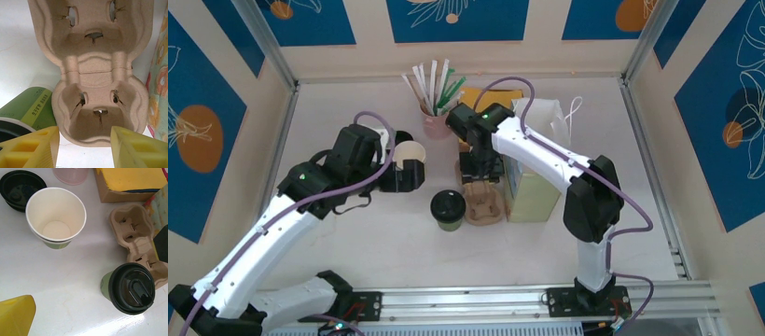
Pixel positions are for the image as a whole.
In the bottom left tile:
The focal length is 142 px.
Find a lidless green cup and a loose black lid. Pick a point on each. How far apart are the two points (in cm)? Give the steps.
Lidless green cup: pixel (56, 217), depth ~ 30.1 cm
Loose black lid: pixel (18, 188), depth ~ 30.7 cm
Offset across the image ~ 10.7 cm
Depth offset = 30.7 - 30.1 = 0.6 cm
Total distance = sqrt(offset across the image**2 + depth offset**2) = sqrt(10.7**2 + 0.6**2) = 10.7 cm
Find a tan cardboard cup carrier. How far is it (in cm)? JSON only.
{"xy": [139, 244], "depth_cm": 33.5}
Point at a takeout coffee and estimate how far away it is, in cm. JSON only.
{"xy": [132, 288], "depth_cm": 23.5}
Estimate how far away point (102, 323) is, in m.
0.324
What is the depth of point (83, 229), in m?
0.356
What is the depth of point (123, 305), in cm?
22.8
